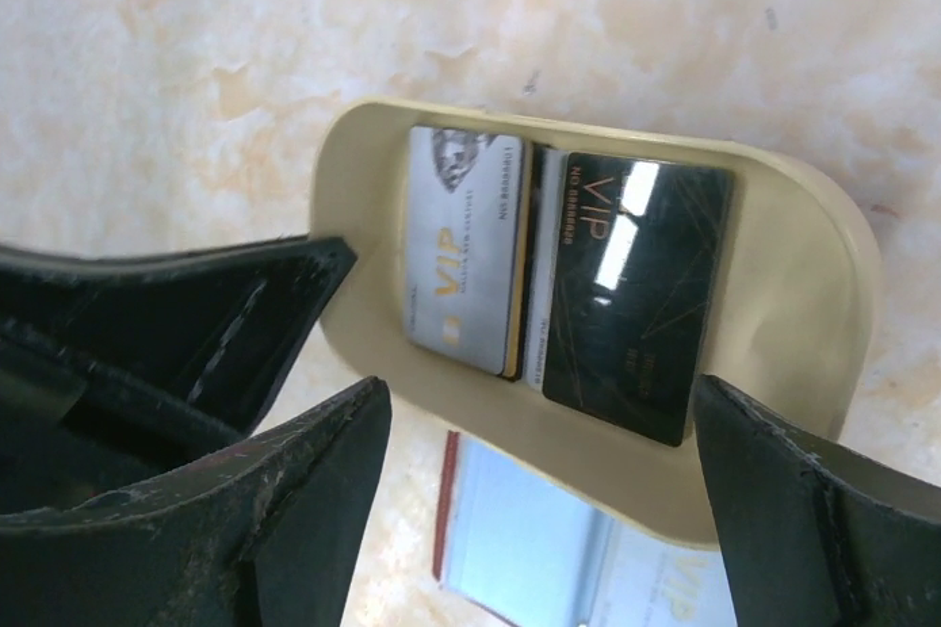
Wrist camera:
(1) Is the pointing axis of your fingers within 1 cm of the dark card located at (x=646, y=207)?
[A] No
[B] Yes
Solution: [A]
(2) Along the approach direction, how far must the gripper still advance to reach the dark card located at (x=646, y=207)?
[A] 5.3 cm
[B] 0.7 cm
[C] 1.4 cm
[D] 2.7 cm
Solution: [A]
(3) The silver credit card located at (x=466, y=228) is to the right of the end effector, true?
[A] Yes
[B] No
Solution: [B]
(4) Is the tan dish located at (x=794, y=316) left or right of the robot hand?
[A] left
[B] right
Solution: [B]
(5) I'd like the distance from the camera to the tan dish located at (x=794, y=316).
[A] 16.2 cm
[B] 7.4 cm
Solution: [A]
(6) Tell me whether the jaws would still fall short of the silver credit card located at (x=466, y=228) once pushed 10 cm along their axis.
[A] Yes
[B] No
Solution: [B]
